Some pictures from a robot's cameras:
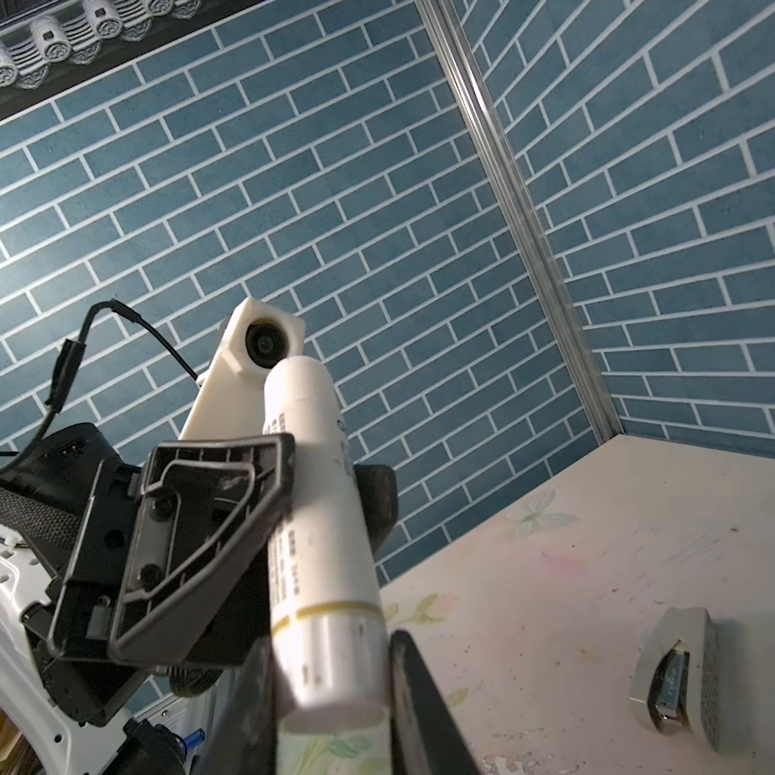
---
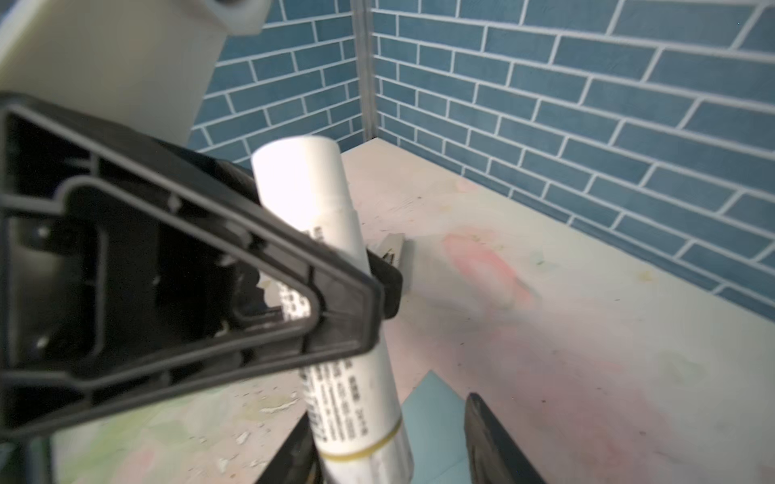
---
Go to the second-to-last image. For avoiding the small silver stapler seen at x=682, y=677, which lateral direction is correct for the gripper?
left
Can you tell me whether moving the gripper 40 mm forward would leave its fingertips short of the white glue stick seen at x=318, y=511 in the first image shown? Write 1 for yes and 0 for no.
0
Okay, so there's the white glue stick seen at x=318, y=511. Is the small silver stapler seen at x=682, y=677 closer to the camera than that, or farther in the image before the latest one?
farther
